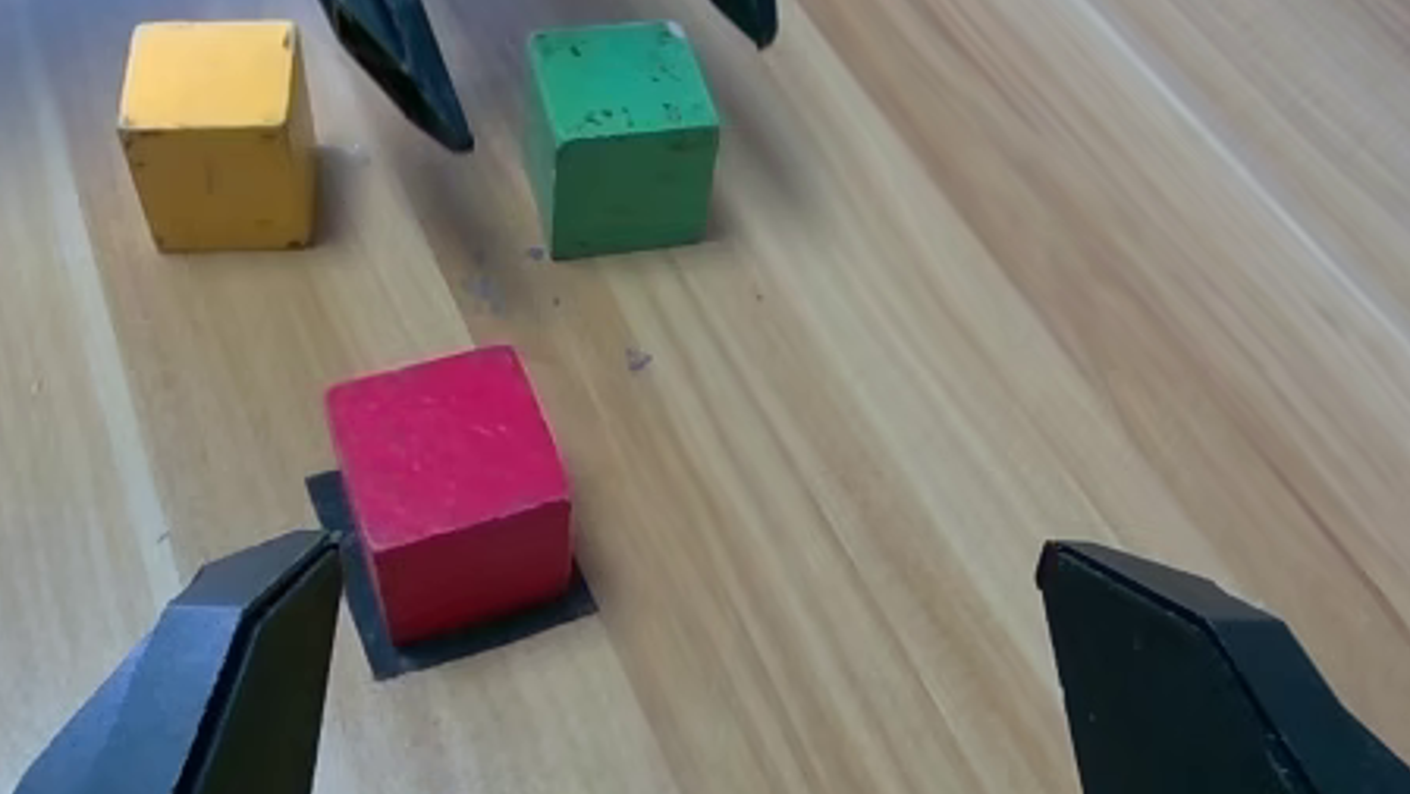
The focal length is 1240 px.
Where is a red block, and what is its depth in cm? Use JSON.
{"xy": [456, 475], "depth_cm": 23.8}
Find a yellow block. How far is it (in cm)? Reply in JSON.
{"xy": [211, 114], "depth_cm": 28.2}
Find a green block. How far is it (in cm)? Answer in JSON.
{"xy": [623, 114], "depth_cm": 29.5}
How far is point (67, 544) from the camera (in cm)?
26.8
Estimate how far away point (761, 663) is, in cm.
26.1
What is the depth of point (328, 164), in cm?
33.2
